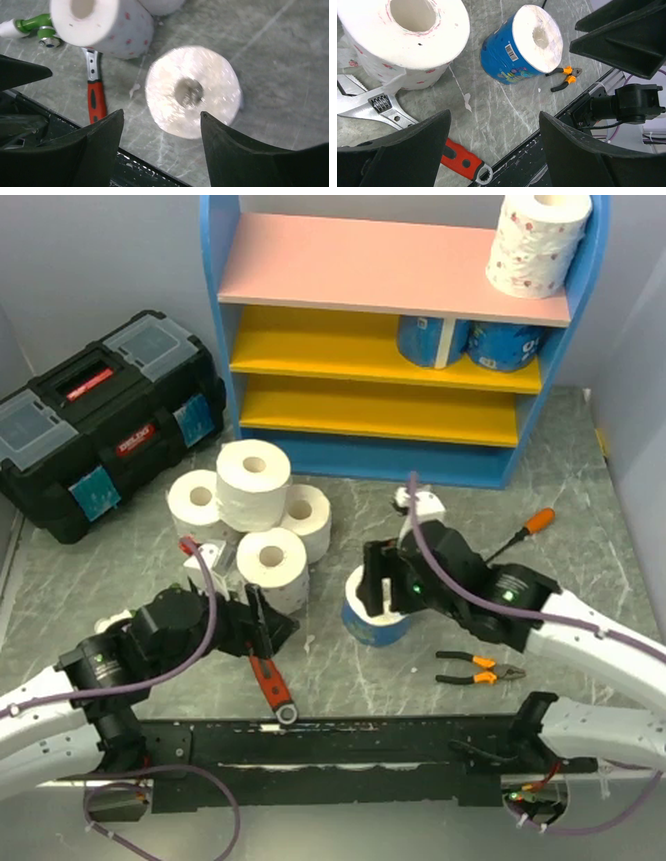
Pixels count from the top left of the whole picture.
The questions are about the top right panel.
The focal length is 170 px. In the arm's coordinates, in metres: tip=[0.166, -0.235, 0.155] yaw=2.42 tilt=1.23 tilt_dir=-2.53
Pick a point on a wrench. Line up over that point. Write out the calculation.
Wrench: at (384, 106)
Going straight down, the gripper lands at: (447, 124)
Offset right in the image ≈ -0.087 m
Offset up in the image ≈ 0.017 m
Image right, in the arm's axes = (cos(yaw), sin(yaw)) = (cos(2.42), sin(2.42)) = (-0.751, 0.661)
Image up, in the arm's axes = (-sin(yaw), cos(yaw)) = (-0.661, -0.751)
Move = offset right × image right + offset up × image up = -0.087 × (-0.751, 0.661) + 0.017 × (-0.661, -0.751) = (0.054, -0.070) m
Goal = tip + move = (0.166, -0.235) + (0.054, -0.070) = (0.220, -0.305) m
Length of the move = √(0.054² + (-0.070)²) = 0.088 m
Lined up to begin with (within 0.02 m)? 0.088 ≥ 0.02, so no
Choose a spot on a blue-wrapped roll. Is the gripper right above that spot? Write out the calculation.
Blue-wrapped roll: at (521, 45)
Going straight down, the gripper lands at: (447, 124)
Offset right in the image ≈ 0.062 m
Offset up in the image ≈ 0.108 m
Image right, in the arm's axes = (cos(yaw), sin(yaw)) = (cos(2.42), sin(2.42)) = (-0.751, 0.661)
Image up, in the arm's axes = (-sin(yaw), cos(yaw)) = (-0.661, -0.751)
Move = offset right × image right + offset up × image up = 0.062 × (-0.751, 0.661) + 0.108 × (-0.661, -0.751) = (-0.118, -0.040) m
Goal = tip + move = (0.166, -0.235) + (-0.118, -0.040) = (0.048, -0.275) m
Length of the move = √((-0.118)² + (-0.040)²) = 0.125 m
Lined up (within 0.02 m)? 0.125 ≥ 0.02, so no
